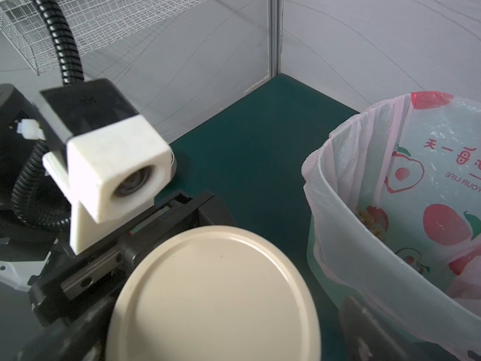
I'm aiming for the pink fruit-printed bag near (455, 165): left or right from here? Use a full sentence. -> Relative to my fingers, the pink fruit-printed bag near (455, 165) is on my right.
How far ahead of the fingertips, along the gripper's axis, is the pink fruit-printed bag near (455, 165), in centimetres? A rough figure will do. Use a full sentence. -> Along the gripper's pointing direction, the pink fruit-printed bag near (455, 165) lies ahead of the fingertips by 20 cm.
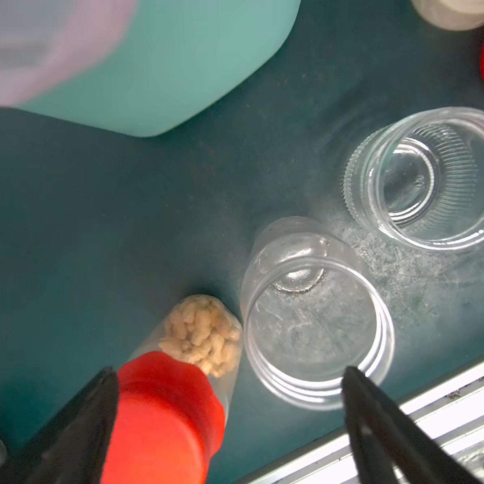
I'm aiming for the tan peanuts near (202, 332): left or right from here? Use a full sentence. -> Relative to my fingers, the tan peanuts near (202, 332) are on my left.
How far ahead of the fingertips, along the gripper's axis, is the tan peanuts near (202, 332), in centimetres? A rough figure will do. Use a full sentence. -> Along the gripper's pointing direction, the tan peanuts near (202, 332) lie ahead of the fingertips by 9 cm.
